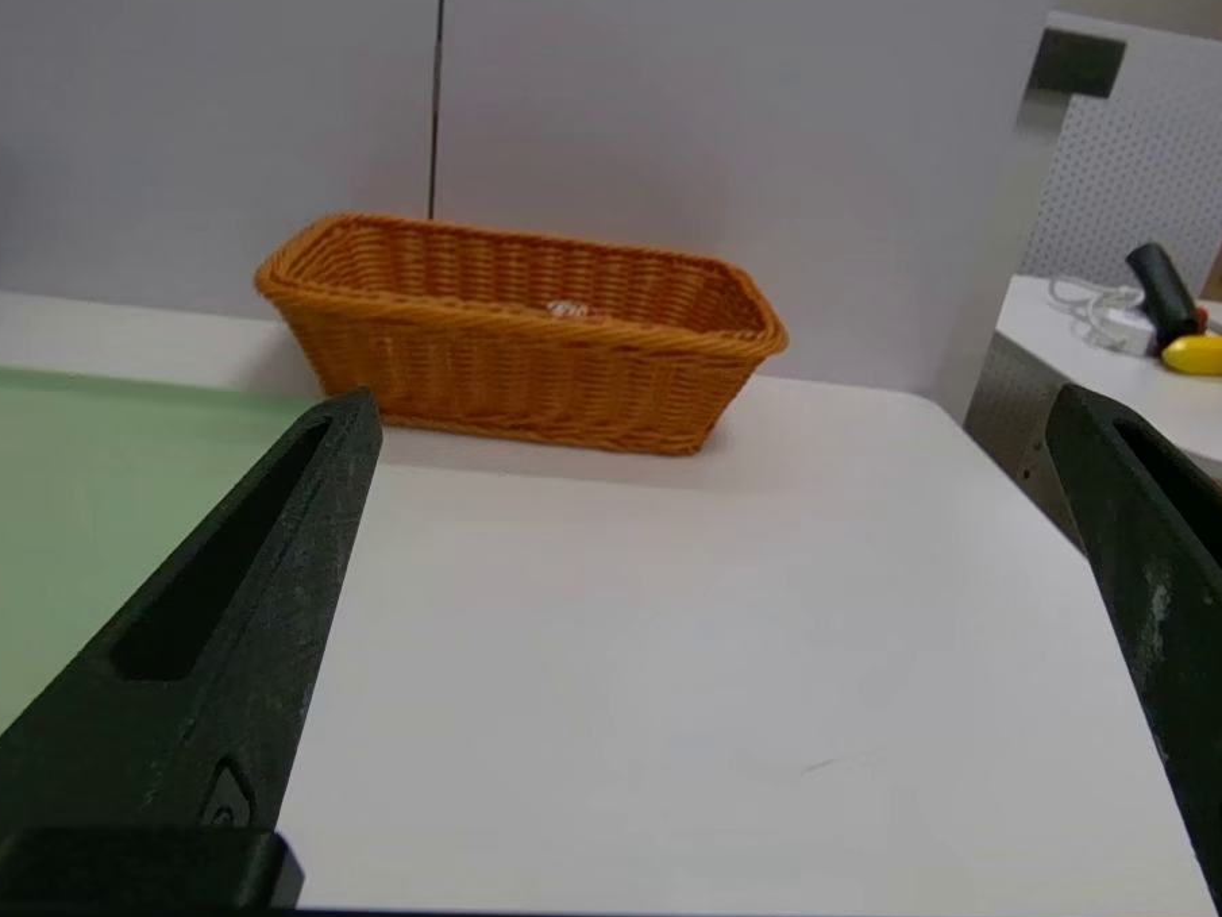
How far is the orange basket from me, looking through this camera in cm? 46.7 cm.
